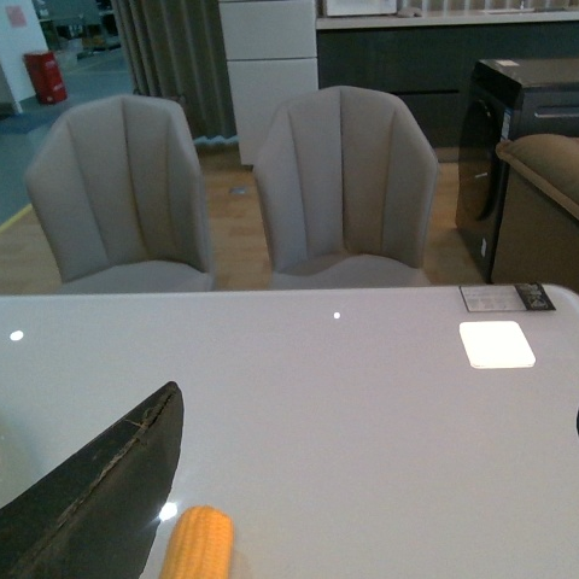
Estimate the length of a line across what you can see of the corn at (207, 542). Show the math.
Physical size ~ 4.9 cm
Endpoints: (169, 542), (232, 542)
Size in the image = 232 - 169 = 63 px
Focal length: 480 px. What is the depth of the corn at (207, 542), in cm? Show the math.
Depth = focal length * physical size / size in the image = 480 * 4.9 / 63 = 37.3 cm
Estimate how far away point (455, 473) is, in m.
0.498
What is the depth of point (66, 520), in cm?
6.4
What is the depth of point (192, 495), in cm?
47.0
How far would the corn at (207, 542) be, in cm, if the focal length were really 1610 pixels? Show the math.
Depth = focal length * physical size / size in the image = 1610 * 4.9 / 63 = 125.2 cm
